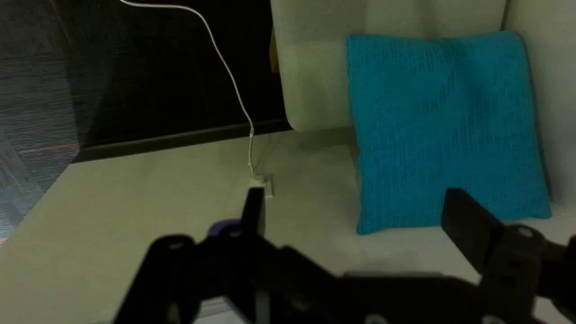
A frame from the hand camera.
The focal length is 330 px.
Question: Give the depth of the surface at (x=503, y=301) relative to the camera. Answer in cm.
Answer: Approximately 7.5 cm.

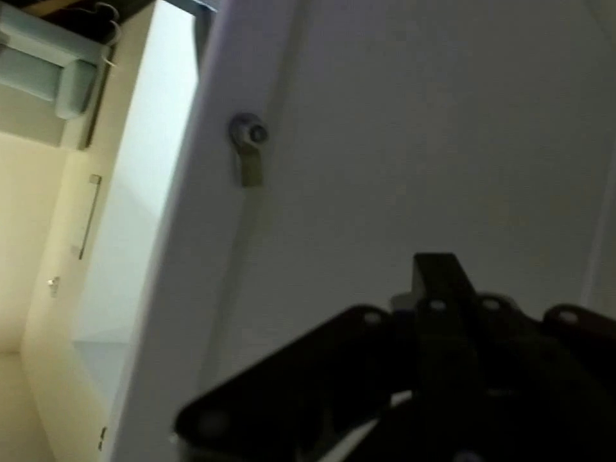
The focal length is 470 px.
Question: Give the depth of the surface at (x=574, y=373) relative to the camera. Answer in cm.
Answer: Approximately 8.8 cm.

